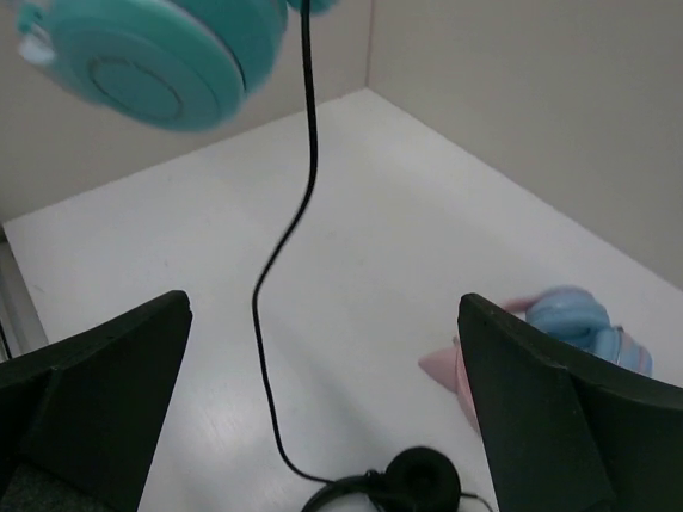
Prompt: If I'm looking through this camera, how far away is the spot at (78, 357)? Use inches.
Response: 3.5

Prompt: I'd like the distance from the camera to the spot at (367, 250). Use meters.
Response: 0.657

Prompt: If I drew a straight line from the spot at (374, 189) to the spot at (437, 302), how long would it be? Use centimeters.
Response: 23.1

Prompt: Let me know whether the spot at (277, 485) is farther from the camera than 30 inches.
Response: No

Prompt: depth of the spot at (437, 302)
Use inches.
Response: 23.6

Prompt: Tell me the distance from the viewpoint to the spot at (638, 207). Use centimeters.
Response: 62.2

